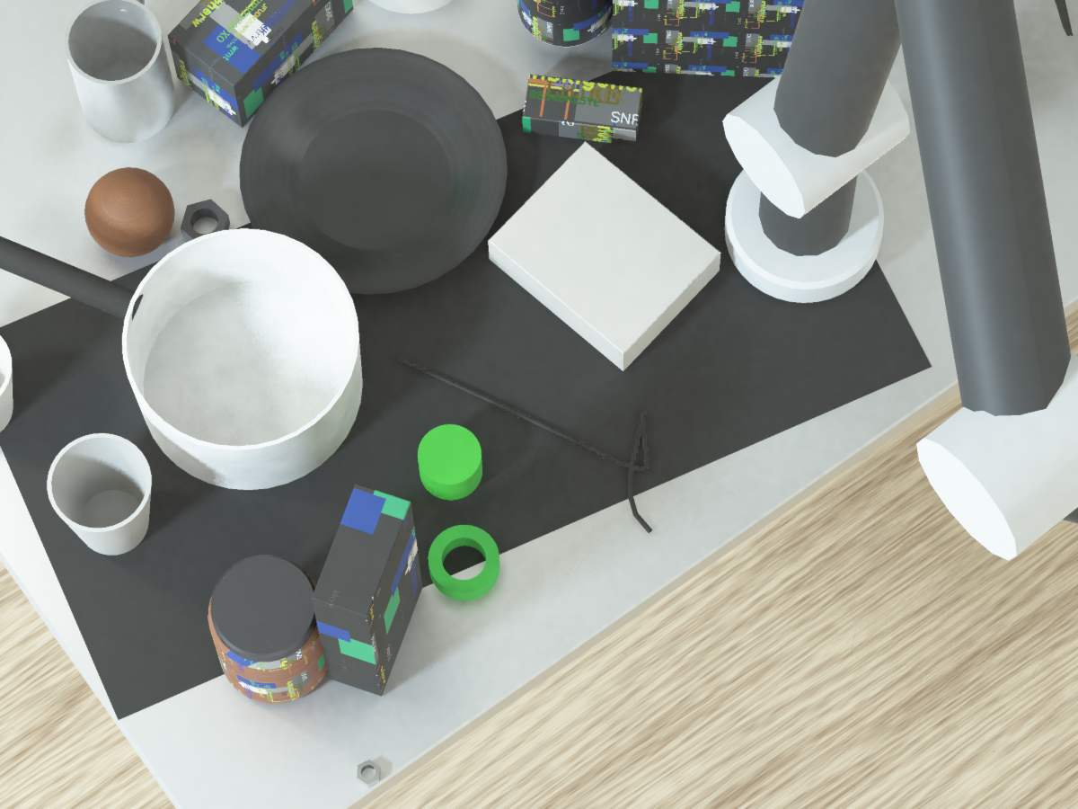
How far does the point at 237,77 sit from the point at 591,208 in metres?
0.28

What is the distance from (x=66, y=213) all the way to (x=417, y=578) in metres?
0.41

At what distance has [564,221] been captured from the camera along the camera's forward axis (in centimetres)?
293.1

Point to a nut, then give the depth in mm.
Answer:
(366,766), 2824 mm

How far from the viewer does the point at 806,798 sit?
140.47 inches

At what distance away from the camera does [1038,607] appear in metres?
3.63

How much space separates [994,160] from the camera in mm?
2278

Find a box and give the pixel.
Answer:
(604, 255)

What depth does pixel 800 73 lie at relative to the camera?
103.52 inches

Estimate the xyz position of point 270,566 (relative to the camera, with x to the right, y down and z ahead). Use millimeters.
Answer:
(-187, 113, 2762)

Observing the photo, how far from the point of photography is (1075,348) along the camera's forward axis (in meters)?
3.71

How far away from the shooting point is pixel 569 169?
115.94 inches

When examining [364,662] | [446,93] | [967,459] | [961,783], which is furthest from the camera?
[961,783]

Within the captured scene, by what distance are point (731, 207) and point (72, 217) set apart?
0.49 m

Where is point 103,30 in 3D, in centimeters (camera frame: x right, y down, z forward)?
(-32.6, -28.0, 296.5)

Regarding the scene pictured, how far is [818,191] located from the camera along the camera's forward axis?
2.76 meters

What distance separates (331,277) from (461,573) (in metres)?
0.23

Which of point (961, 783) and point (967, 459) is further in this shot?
point (961, 783)

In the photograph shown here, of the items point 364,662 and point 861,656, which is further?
point 861,656
